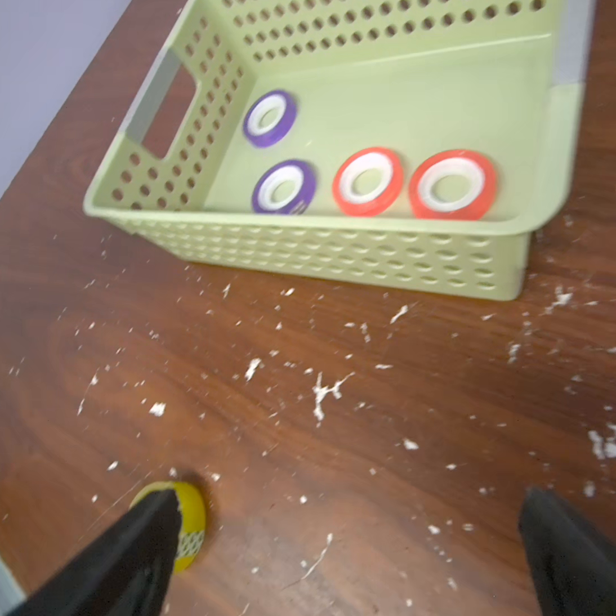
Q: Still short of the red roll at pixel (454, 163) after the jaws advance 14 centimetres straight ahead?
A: yes
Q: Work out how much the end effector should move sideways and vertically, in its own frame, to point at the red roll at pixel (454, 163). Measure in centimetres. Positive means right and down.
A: (+8.1, -5.0)
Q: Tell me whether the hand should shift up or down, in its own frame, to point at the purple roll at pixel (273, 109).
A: up
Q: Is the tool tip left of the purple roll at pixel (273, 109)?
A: no
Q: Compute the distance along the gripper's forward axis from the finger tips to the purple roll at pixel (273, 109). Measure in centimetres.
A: 33.6
